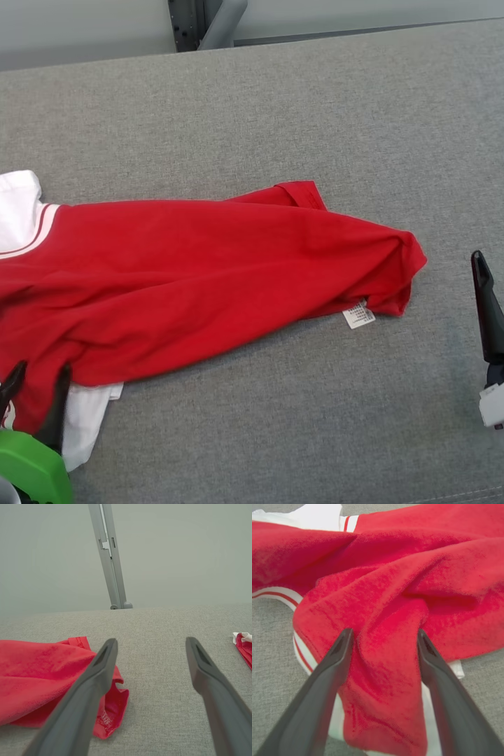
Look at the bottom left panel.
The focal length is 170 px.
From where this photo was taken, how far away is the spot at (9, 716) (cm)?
18.9 cm.

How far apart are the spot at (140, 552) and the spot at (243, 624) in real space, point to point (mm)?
472 mm.

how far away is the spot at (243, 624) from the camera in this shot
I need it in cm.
31.6 cm.

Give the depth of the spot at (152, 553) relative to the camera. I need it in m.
0.644 m.

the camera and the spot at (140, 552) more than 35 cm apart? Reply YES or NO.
YES.

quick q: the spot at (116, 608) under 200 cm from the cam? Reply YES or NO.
YES.

